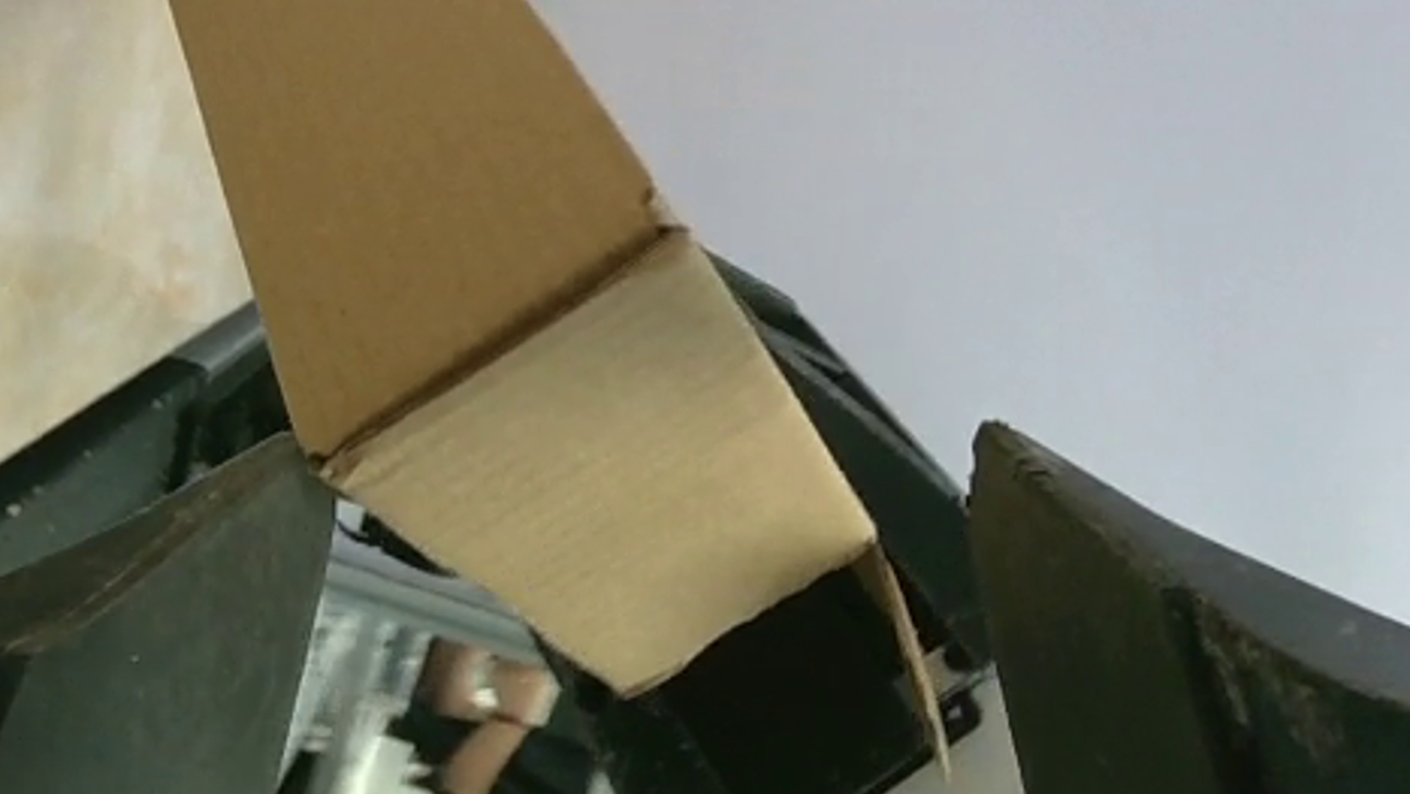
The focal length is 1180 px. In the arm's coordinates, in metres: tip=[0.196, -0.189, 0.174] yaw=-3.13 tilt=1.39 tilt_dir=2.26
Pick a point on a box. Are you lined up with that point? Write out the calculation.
Box: pixel (517, 360)
Spot straight below the gripper: left of the image
Error right in the image ~ 0.012 m
Error up in the image ~ 0.016 m
Image right, in the arm's axes = (cos(yaw), sin(yaw)) = (cos(-3.13), sin(-3.13)) = (-1.000, -0.012)
Image up, in the arm's axes = (-sin(yaw), cos(yaw)) = (0.012, -1.000)
Move = error right * image right + error up * image up = 0.012 * (-1.000, -0.012) + 0.016 * (0.012, -1.000) = (-0.012, -0.016) m
Goal = tip + move = (0.196, -0.189) + (-0.012, -0.016) = (0.184, -0.205) m
Length of the move = sqrt((-0.012)**2 + (-0.016)**2) = 0.02000 m
Lined up (within 0.02 m)? 0.02000 >= 0.02, so no
